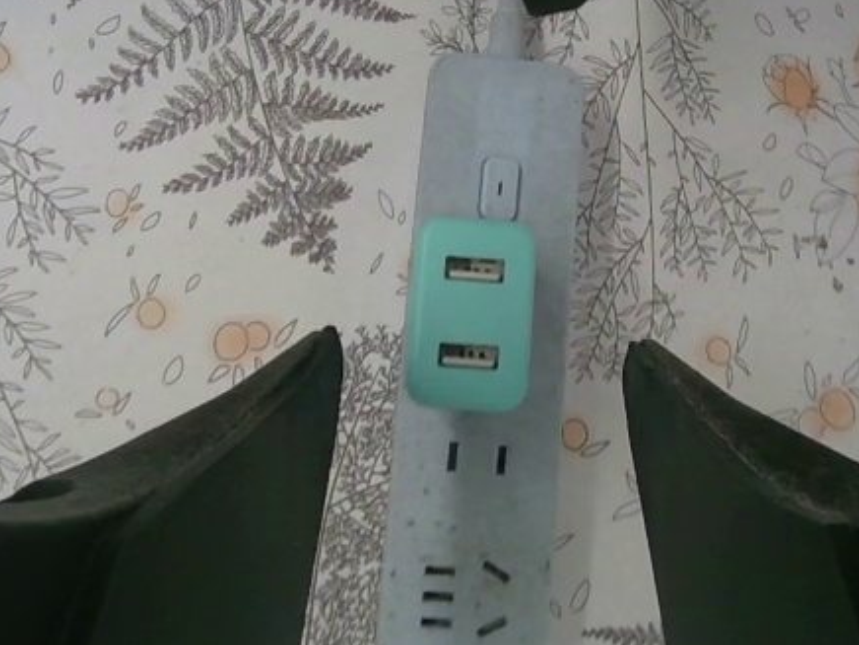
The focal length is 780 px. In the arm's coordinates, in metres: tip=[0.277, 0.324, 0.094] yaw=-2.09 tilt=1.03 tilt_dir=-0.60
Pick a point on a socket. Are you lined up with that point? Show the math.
Socket: pixel (471, 519)
Going straight down, the gripper lands at: (475, 356)
Error right in the picture ~ 0.004 m
Error up in the picture ~ -0.040 m
Picture right, in the arm's axes = (cos(yaw), sin(yaw)) = (cos(-2.09), sin(-2.09)) = (-0.496, -0.868)
Picture up, in the arm's axes = (-sin(yaw), cos(yaw)) = (0.868, -0.496)
Move = error right * picture right + error up * picture up = 0.004 * (-0.496, -0.868) + (-0.040) * (0.868, -0.496) = (-0.037, 0.016) m
Target = tip + move = (0.277, 0.324) + (-0.037, 0.016) = (0.240, 0.340) m
Distance to move = sqrt((-0.037)**2 + 0.016**2) = 0.040 m
Lined up (within 0.02 m)? 0.040 >= 0.02, so no
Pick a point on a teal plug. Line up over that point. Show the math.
Teal plug: pixel (471, 283)
Going straight down, the gripper lands at: (475, 356)
Error right in the picture ~ 0.000 m
Error up in the picture ~ 0.015 m
Picture right, in the arm's axes = (cos(yaw), sin(yaw)) = (cos(-2.09), sin(-2.09)) = (-0.496, -0.868)
Picture up, in the arm's axes = (-sin(yaw), cos(yaw)) = (0.868, -0.496)
Move = error right * picture right + error up * picture up = 0.000 * (-0.496, -0.868) + 0.015 * (0.868, -0.496) = (0.013, -0.007) m
Target = tip + move = (0.277, 0.324) + (0.013, -0.007) = (0.290, 0.317) m
Distance to move = sqrt(0.013**2 + (-0.007)**2) = 0.015 m
Lined up already (within 0.02 m)? 0.015 < 0.02, so yes
